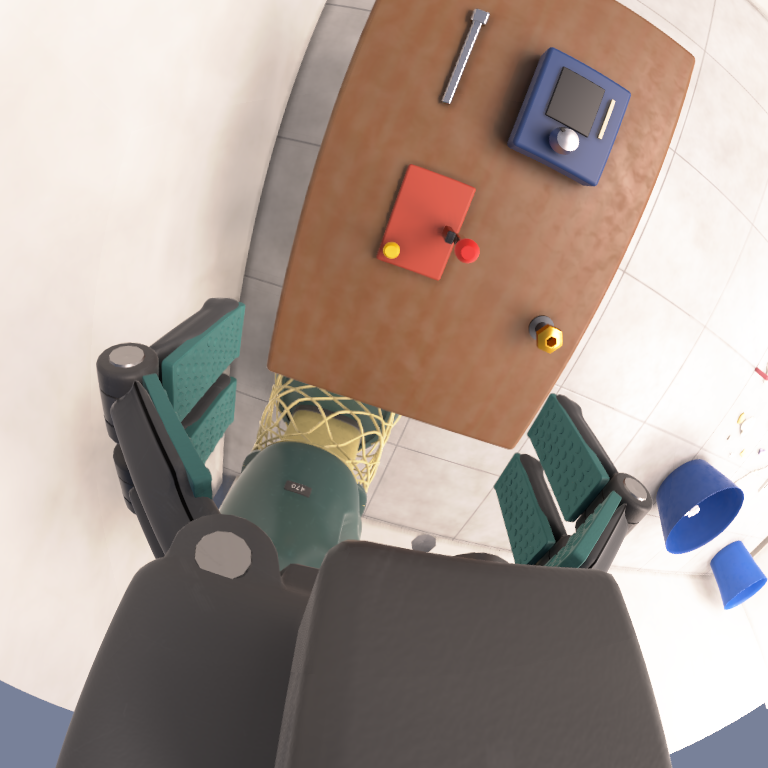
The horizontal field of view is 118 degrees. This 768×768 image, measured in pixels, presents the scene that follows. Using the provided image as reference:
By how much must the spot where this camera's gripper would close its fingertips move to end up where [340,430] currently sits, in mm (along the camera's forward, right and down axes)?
(1305, -170, 173)

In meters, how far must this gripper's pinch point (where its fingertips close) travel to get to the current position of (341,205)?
0.567

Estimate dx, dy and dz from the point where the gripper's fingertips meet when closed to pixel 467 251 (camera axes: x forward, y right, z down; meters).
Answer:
(0.304, 0.104, -0.174)

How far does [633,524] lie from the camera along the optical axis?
0.278ft

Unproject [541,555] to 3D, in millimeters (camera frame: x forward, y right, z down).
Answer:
(109, 53, 58)

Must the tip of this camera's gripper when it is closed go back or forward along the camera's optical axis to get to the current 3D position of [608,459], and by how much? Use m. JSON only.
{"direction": "back", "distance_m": 0.036}

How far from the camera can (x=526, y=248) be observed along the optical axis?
0.603 meters

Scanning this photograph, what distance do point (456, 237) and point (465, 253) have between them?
0.098 metres

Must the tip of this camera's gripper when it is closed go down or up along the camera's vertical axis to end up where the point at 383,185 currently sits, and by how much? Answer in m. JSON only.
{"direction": "up", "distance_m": 0.346}

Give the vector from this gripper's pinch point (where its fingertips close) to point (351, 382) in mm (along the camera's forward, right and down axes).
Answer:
(641, -69, -12)

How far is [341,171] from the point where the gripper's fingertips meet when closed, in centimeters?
57.5

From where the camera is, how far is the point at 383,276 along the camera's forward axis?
0.658 meters

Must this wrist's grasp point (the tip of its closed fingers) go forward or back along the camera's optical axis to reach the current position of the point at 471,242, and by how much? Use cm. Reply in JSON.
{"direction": "forward", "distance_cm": 30.4}

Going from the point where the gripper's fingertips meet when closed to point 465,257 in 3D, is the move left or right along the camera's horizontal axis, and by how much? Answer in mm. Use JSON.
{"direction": "right", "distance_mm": 102}

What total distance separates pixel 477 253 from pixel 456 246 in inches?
1.11

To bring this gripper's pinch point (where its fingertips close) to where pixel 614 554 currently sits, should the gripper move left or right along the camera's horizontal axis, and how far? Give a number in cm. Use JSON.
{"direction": "right", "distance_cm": 5.6}

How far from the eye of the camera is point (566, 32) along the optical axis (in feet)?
1.257

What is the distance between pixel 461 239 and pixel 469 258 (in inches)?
1.18

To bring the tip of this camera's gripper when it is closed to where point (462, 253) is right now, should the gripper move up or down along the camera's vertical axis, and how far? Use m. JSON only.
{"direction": "up", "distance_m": 0.172}

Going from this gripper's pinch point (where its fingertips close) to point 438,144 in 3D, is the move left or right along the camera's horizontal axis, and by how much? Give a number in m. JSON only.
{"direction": "right", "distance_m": 0.090}
